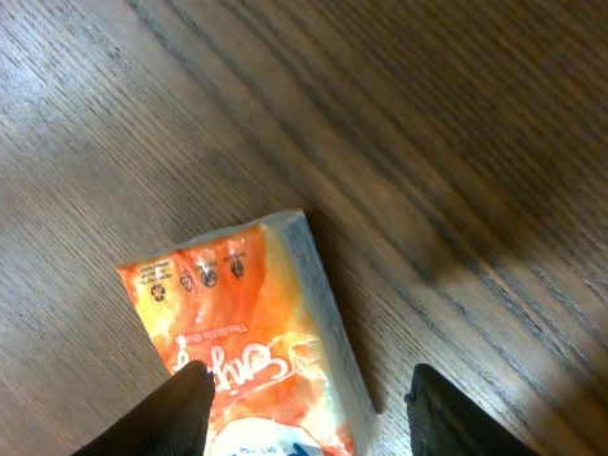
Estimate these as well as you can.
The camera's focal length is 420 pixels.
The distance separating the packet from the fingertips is 1 inch.
